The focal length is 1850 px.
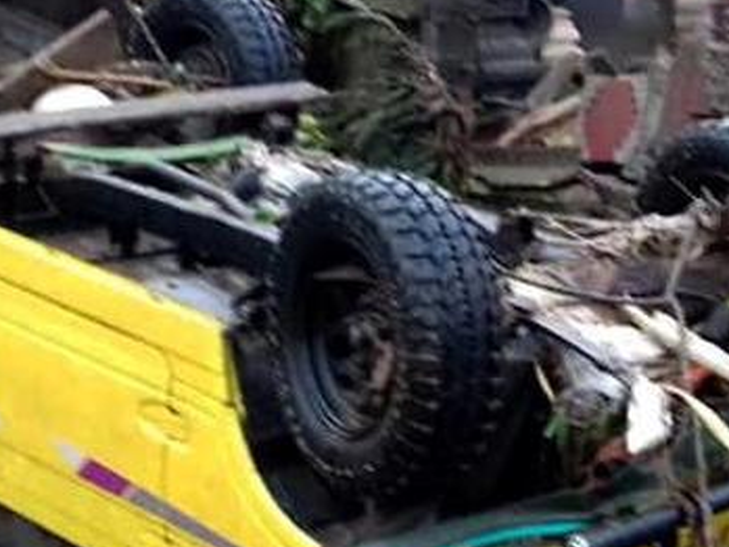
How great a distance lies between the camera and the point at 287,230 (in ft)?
13.6

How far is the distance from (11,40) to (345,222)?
1333 cm

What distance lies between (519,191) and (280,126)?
143 inches

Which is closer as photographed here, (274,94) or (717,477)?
(717,477)

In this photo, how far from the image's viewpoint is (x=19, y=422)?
492 cm

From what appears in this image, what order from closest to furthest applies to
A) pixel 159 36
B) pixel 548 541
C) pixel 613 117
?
pixel 548 541, pixel 159 36, pixel 613 117

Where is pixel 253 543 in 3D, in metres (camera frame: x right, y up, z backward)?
(-0.25, -0.62, -4.26)

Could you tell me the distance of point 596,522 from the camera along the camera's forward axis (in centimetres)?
393

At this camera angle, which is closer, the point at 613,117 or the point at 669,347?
the point at 669,347

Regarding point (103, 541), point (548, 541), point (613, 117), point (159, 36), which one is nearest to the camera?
point (548, 541)

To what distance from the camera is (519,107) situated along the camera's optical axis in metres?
10.5

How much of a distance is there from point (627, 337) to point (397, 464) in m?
0.66

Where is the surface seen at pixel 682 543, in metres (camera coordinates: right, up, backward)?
(0.70, -0.59, -4.04)

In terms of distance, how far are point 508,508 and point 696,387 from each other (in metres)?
0.55

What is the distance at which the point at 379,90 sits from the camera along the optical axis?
33.0ft

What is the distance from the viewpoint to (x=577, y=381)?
4037 millimetres

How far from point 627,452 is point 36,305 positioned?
5.48ft

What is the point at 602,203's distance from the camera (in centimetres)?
835

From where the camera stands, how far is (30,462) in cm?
494

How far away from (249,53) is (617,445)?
2.40 metres

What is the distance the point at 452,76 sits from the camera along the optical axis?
1098cm

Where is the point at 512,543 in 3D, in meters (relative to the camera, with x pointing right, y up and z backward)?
(0.31, -0.57, -3.88)

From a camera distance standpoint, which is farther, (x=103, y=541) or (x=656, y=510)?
(x=103, y=541)
